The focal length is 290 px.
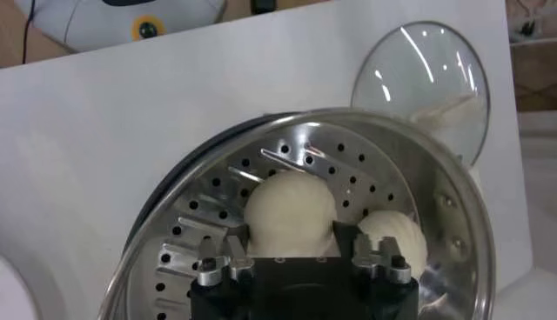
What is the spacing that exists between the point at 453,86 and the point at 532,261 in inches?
17.47

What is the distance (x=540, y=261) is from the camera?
2.083ft

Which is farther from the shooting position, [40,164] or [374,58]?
[374,58]

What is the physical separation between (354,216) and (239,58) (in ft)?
0.798

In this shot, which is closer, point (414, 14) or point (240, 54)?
point (240, 54)

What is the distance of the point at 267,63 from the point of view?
1.253 feet

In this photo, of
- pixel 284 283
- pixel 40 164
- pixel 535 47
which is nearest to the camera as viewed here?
pixel 284 283

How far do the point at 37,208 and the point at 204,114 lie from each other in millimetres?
211

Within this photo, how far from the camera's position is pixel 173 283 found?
0.225 metres

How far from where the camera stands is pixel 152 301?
0.723 ft

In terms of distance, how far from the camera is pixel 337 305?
0.129 m

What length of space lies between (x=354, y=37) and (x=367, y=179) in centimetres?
24.9

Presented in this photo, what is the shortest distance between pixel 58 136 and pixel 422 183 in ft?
1.258

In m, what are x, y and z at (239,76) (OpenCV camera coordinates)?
(-0.053, -0.116, 0.371)

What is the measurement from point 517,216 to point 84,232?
75.6 centimetres

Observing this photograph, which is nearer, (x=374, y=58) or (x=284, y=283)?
(x=284, y=283)

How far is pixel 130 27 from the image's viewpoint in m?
0.758

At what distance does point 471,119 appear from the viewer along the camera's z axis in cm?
51.1

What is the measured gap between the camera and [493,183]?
21.55 inches

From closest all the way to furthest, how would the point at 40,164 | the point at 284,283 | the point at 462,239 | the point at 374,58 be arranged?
the point at 284,283 < the point at 462,239 < the point at 40,164 < the point at 374,58

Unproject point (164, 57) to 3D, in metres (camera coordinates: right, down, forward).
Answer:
(-0.138, -0.128, 0.340)

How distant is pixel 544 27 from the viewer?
1398 millimetres

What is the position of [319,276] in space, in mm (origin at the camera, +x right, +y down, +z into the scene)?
(21, 60, 153)
